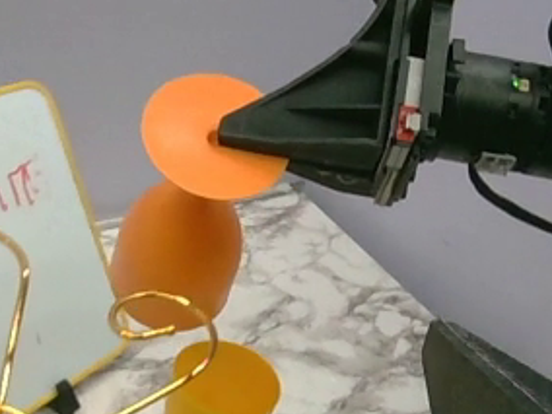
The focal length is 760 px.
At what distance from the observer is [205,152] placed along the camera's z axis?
374mm

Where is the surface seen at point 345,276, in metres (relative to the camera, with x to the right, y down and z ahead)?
(0.091, 0.094, 1.020)

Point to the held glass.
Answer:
(173, 249)

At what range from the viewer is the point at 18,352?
0.658 metres

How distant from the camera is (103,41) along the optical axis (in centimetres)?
81.1

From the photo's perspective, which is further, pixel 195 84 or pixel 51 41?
pixel 51 41

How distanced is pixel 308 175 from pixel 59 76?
49.1cm

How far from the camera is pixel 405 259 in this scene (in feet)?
3.547

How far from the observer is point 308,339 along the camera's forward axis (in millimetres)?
894

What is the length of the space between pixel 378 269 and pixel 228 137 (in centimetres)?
71.2

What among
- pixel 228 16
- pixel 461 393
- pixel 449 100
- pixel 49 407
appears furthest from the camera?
pixel 228 16

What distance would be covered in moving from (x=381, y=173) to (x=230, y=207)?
0.099 m

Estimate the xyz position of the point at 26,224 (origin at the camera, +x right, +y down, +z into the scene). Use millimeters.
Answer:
(-227, 16, 679)

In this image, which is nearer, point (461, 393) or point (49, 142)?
point (461, 393)

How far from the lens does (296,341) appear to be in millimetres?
885

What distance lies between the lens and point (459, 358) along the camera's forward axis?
0.128 m

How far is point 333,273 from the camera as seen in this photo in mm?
1017

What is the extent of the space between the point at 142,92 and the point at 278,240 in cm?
28.6
